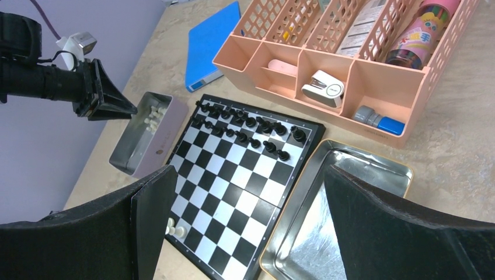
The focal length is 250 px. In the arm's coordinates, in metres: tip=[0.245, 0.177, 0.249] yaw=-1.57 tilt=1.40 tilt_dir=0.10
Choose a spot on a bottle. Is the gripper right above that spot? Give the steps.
Bottle: pixel (366, 116)
Going straight down, the gripper lands at: (339, 227)
Error right in the image ≈ 0.063 m
Error up in the image ≈ 0.134 m
Image right, in the arm's axes = (cos(yaw), sin(yaw)) = (cos(-1.57), sin(-1.57)) = (0.001, -1.000)
Image up, in the arm's axes = (-sin(yaw), cos(yaw)) = (1.000, 0.001)
Move = error right × image right + error up × image up = 0.063 × (0.001, -1.000) + 0.134 × (1.000, 0.001) = (0.134, -0.063) m
New position = tip + move = (0.245, 0.177) + (0.134, -0.063) = (0.379, 0.114) m
Distance to move = √(0.134² + (-0.063)²) = 0.148 m
Lined up (within 0.02 m)? 0.148 ≥ 0.02, so no
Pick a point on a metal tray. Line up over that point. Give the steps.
Metal tray: pixel (301, 254)
Going straight down, the gripper lands at: (339, 227)
Error right in the image ≈ -0.056 m
Error up in the image ≈ -0.029 m
Image right, in the arm's axes = (cos(yaw), sin(yaw)) = (cos(-1.57), sin(-1.57)) = (0.001, -1.000)
Image up, in the arm's axes = (-sin(yaw), cos(yaw)) = (1.000, 0.001)
Move = error right × image right + error up × image up = -0.056 × (0.001, -1.000) + (-0.029) × (1.000, 0.001) = (-0.029, 0.056) m
New position = tip + move = (0.245, 0.177) + (-0.029, 0.056) = (0.216, 0.233) m
Distance to move = √((-0.029)² + 0.056²) = 0.063 m
Lined up to begin with (within 0.02 m)? 0.063 ≥ 0.02, so no
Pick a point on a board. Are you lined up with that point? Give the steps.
Board: pixel (236, 181)
Going straight down, the gripper lands at: (339, 227)
Error right in the image ≈ -0.152 m
Error up in the image ≈ 0.085 m
Image right, in the arm's axes = (cos(yaw), sin(yaw)) = (cos(-1.57), sin(-1.57)) = (0.001, -1.000)
Image up, in the arm's axes = (-sin(yaw), cos(yaw)) = (1.000, 0.001)
Move = error right × image right + error up × image up = -0.152 × (0.001, -1.000) + 0.085 × (1.000, 0.001) = (0.085, 0.152) m
New position = tip + move = (0.245, 0.177) + (0.085, 0.152) = (0.330, 0.329) m
Distance to move = √(0.085² + 0.152²) = 0.174 m
Lined up (within 0.02 m)? 0.174 ≥ 0.02, so no
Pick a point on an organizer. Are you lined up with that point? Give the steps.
Organizer: pixel (389, 87)
Going straight down, the gripper lands at: (339, 227)
Error right in the image ≈ 0.097 m
Error up in the image ≈ 0.162 m
Image right, in the arm's axes = (cos(yaw), sin(yaw)) = (cos(-1.57), sin(-1.57)) = (0.001, -1.000)
Image up, in the arm's axes = (-sin(yaw), cos(yaw)) = (1.000, 0.001)
Move = error right × image right + error up × image up = 0.097 × (0.001, -1.000) + 0.162 × (1.000, 0.001) = (0.162, -0.097) m
New position = tip + move = (0.245, 0.177) + (0.162, -0.097) = (0.407, 0.080) m
Distance to move = √(0.162² + (-0.097)²) = 0.189 m
Lined up (within 0.02 m)? 0.189 ≥ 0.02, so no
